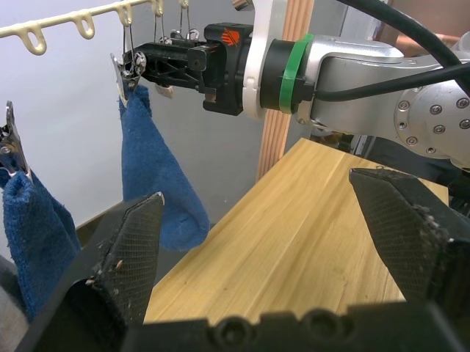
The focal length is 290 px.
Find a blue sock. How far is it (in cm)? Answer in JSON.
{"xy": [152, 170], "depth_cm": 23.4}
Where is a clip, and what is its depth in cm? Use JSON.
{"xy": [128, 77], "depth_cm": 19.6}
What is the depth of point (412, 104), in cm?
16.9
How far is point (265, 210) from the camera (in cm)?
40.9
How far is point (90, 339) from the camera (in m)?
0.064
